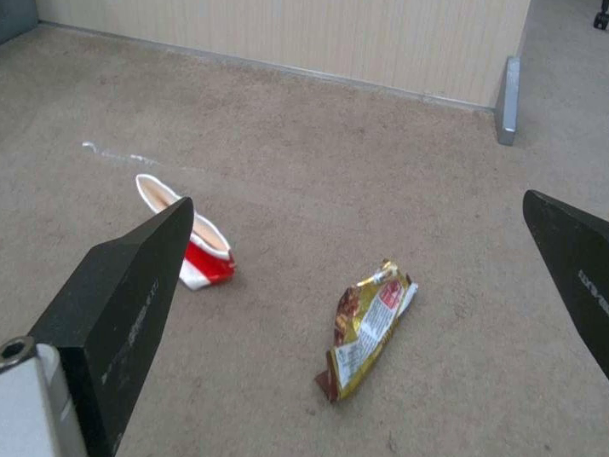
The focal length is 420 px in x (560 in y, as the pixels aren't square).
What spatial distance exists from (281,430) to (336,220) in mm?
309

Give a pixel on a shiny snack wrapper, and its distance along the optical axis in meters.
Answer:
[364,324], 0.524 meters

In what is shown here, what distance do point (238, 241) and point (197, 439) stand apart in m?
0.26

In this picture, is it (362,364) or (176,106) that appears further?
(176,106)

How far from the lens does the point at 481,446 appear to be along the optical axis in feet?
1.51

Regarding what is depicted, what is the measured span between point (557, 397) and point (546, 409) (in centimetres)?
2.5

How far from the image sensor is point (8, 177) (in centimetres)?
71.8

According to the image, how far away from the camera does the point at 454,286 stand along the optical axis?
62.2cm

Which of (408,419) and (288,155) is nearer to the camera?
(408,419)

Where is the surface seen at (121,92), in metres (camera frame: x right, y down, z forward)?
(-0.411, -0.230, 0.943)

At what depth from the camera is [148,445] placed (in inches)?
17.35

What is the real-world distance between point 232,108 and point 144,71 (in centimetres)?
26.2

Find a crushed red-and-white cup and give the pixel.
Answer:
(198, 245)

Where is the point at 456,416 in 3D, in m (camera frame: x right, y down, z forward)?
(0.177, 0.164, 0.483)

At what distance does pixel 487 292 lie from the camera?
2.029 ft

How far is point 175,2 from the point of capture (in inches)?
42.62

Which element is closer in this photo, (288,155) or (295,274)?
(295,274)

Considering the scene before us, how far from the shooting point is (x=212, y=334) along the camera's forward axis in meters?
0.54

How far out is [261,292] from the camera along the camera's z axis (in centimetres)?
58.9
